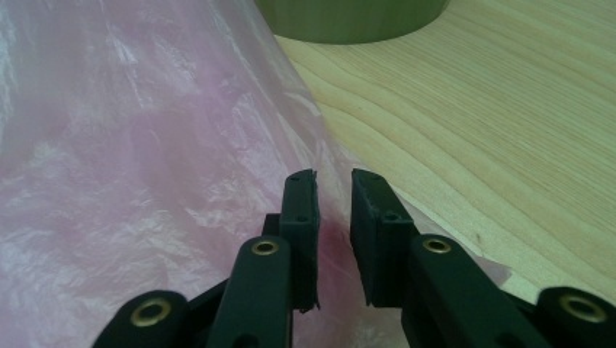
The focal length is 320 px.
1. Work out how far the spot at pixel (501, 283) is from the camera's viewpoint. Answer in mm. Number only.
106
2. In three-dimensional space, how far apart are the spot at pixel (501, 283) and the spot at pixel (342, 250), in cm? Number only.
5.9
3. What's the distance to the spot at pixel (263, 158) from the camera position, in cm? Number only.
11.6
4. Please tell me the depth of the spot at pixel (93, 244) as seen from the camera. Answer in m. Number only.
0.093
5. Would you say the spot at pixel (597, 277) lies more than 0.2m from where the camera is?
No.
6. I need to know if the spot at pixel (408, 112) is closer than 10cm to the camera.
No.
